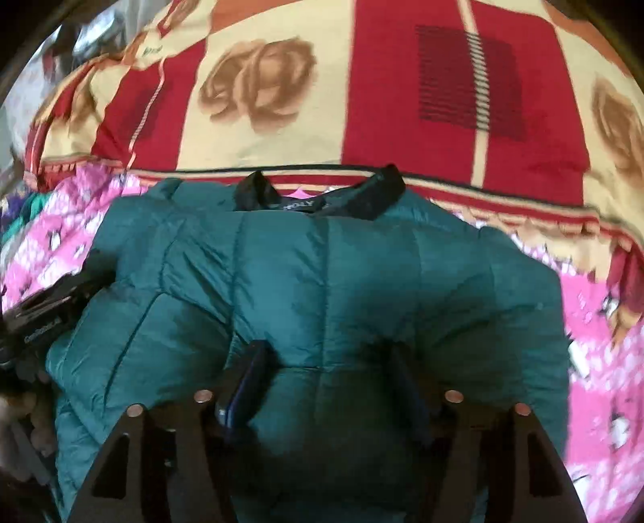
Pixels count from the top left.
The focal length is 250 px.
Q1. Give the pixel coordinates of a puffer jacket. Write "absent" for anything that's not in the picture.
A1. (322, 282)

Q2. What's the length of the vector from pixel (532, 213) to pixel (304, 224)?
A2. Around 23.3 cm, point to point.

